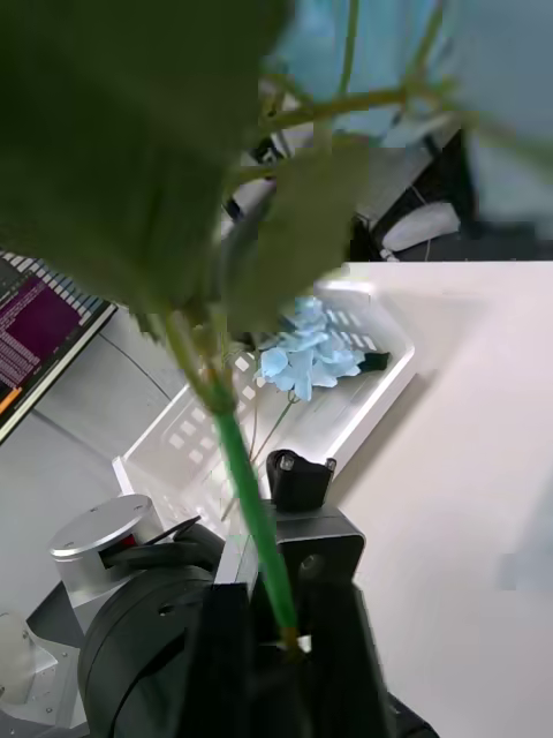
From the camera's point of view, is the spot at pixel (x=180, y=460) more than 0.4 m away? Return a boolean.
True
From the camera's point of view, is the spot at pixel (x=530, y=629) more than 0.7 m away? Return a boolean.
False
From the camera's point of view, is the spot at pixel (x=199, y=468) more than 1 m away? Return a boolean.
False
